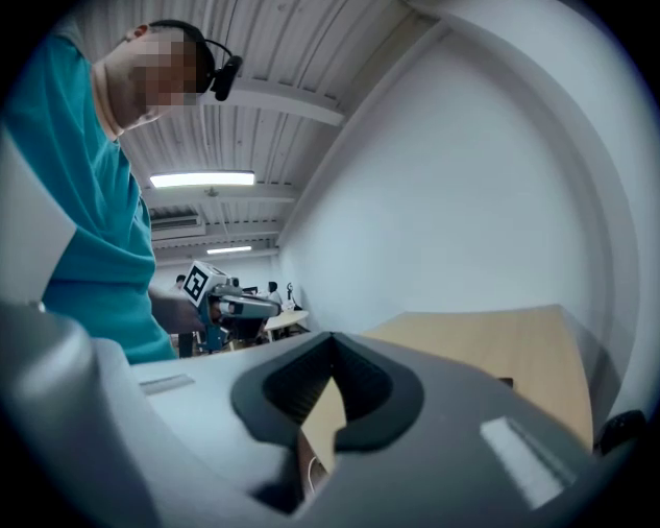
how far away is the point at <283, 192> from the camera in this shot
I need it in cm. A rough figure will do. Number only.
253
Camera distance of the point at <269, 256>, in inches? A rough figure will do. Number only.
210
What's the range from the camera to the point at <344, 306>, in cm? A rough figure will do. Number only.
191
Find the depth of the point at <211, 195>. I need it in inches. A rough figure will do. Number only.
63
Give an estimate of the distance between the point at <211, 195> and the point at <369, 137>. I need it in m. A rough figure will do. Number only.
1.91
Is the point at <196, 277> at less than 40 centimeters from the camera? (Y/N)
Y
